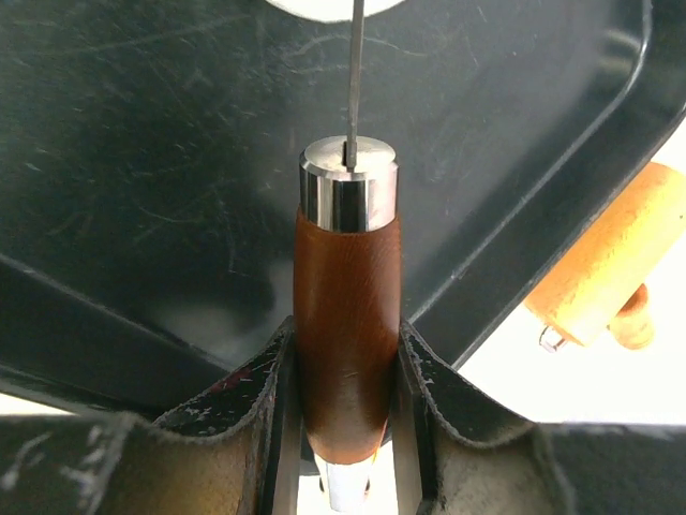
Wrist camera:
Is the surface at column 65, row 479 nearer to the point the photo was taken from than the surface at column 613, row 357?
Yes.
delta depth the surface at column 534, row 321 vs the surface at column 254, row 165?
0.145 meters.
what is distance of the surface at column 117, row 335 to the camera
0.123 meters.
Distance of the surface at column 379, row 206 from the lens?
0.096 meters.
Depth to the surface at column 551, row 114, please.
0.185 meters.
